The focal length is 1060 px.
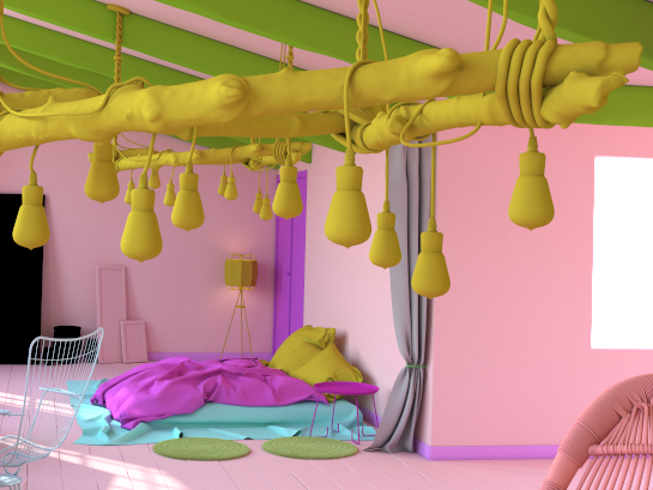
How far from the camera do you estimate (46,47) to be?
404 inches

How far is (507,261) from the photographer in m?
9.09

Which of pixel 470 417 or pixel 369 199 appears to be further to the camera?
pixel 369 199

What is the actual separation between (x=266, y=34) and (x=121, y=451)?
386cm

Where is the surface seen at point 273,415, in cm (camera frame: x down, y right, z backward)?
(159, -50, -1004)

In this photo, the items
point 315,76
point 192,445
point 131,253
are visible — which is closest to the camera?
point 315,76

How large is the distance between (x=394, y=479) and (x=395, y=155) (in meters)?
2.62

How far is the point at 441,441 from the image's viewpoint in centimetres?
897

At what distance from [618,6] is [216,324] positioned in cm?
1006

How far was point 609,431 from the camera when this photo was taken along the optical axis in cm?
249

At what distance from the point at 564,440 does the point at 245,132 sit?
1416mm

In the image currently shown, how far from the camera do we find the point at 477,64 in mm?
2248

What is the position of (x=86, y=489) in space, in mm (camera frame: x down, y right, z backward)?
(1728, -1694, -7466)

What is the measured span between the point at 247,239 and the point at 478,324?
6.10 m

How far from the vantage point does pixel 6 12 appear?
32.9 ft

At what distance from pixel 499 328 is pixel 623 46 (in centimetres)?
700

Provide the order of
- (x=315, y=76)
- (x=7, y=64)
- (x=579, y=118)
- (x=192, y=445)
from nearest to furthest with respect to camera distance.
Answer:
(x=315, y=76) → (x=579, y=118) → (x=192, y=445) → (x=7, y=64)

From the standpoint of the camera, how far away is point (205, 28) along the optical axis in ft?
27.4

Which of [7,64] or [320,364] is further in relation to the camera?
[7,64]

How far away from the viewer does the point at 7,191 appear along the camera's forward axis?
13743 millimetres

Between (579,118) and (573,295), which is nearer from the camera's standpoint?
(579,118)

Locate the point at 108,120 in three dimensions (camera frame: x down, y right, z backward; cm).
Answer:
(-30, -52, -252)

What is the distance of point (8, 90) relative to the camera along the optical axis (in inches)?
540
